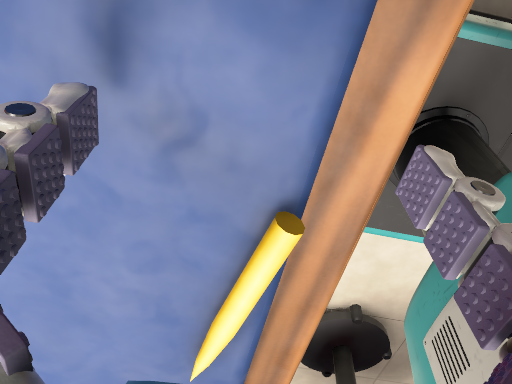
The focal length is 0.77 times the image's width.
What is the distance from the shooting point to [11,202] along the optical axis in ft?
0.303

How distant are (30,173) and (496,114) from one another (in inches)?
32.12

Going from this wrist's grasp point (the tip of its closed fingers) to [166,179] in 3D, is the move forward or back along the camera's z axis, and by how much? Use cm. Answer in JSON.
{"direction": "forward", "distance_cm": 3.8}

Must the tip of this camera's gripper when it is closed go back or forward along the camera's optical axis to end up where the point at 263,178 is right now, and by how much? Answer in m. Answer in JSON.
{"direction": "forward", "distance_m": 0.035}

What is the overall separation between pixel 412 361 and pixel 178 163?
1.721 feet

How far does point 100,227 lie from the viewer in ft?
0.676

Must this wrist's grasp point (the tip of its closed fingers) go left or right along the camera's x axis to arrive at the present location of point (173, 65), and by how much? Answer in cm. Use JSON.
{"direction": "left", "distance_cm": 3.3}

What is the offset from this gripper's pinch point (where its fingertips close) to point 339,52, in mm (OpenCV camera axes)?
(31, -34, 2)

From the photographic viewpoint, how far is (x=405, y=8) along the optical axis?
0.194 metres

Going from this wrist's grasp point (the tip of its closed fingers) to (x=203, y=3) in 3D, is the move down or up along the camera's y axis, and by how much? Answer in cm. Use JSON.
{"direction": "up", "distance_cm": 4.9}

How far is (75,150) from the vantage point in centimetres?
12.6

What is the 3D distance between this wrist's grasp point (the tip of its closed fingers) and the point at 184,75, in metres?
0.041

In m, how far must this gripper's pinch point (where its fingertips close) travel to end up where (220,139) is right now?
0.030

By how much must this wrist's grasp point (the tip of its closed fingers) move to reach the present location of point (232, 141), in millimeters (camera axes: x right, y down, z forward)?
(-11, -4, 25)

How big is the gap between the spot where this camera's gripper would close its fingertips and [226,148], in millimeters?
30

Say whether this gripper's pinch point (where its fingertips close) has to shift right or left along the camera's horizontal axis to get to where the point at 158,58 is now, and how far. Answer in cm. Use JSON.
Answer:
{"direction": "left", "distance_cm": 3.9}

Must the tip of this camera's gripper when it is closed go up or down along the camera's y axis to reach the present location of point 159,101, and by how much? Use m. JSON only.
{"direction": "up", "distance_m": 0.019}

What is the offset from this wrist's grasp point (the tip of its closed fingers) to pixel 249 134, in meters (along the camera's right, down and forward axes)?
(-0.004, -0.006, 0.022)

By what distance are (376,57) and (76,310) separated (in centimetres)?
23.1

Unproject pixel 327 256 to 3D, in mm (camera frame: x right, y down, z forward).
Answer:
(53, 48, 295)
